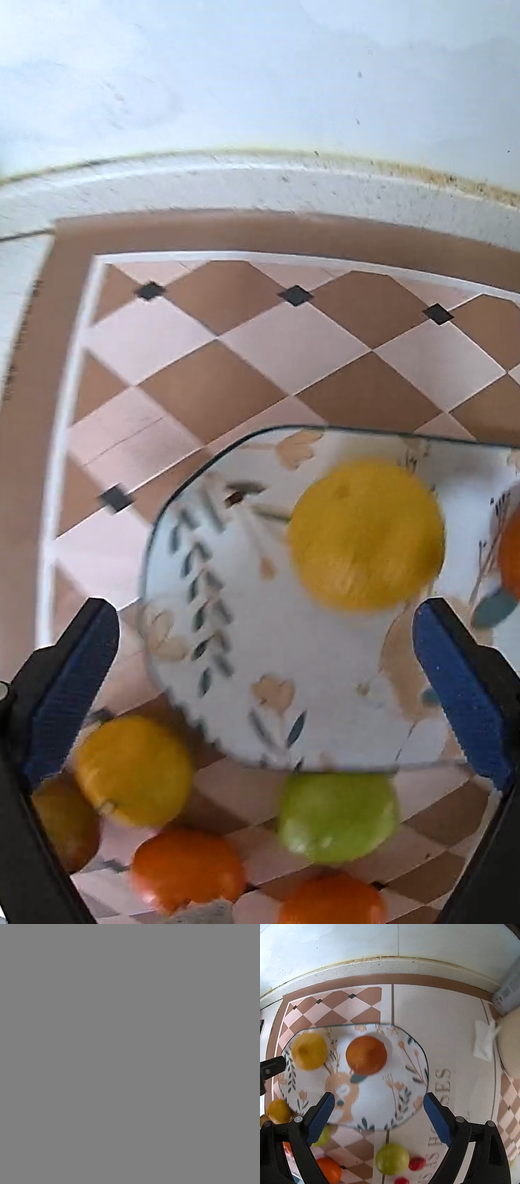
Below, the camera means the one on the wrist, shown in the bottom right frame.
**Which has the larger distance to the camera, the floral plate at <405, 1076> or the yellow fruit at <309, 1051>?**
That would be the floral plate.

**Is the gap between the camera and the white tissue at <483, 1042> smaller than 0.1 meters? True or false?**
False

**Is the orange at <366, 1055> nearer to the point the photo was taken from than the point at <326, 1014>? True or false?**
True

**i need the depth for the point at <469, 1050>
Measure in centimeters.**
Estimated at 20.1 centimeters.

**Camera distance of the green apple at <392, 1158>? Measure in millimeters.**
129 millimeters from the camera.

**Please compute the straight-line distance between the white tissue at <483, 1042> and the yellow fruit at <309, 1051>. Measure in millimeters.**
About 295 millimeters, straight-line.

